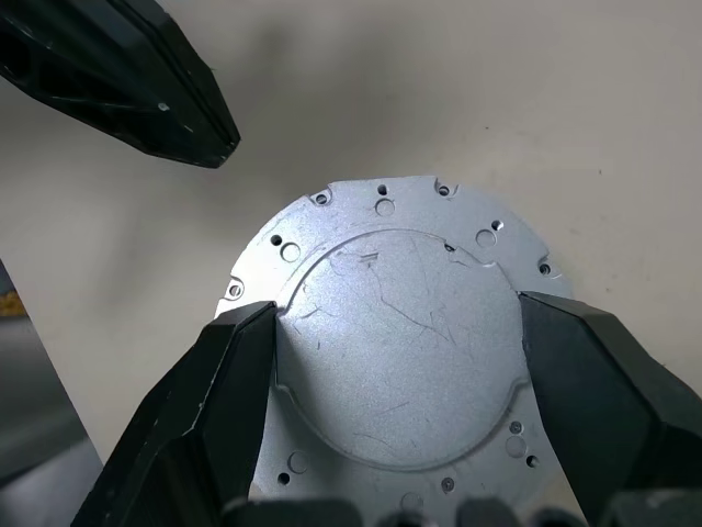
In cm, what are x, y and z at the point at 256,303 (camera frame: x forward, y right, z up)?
(9.5, -2.0, -0.9)

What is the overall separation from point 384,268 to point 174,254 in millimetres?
68

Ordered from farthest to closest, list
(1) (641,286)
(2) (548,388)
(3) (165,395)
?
(1) (641,286) → (2) (548,388) → (3) (165,395)

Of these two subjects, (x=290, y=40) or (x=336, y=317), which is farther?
(x=290, y=40)

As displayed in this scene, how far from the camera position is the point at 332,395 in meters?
0.093

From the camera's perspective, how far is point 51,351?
0.418ft

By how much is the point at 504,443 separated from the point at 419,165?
0.081 metres

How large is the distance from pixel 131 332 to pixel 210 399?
7.9 cm

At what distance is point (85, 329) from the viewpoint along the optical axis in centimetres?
12.9

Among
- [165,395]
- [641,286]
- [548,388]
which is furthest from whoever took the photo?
[641,286]

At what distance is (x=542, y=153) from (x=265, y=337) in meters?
0.103

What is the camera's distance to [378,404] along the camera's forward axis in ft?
0.303

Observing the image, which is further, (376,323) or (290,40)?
(290,40)

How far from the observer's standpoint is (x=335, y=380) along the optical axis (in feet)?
0.308

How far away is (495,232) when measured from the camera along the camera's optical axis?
0.336 ft

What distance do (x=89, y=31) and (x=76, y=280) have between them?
0.080m

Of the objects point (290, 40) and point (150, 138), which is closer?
point (150, 138)

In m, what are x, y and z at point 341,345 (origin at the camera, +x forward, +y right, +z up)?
(0.096, -0.001, -0.018)

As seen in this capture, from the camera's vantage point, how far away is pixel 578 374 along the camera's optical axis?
76 mm

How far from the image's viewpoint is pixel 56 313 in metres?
0.130

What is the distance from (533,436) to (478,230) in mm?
46

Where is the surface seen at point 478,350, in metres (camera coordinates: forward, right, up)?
(0.095, 0.028, -0.019)

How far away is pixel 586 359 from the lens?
0.243 feet
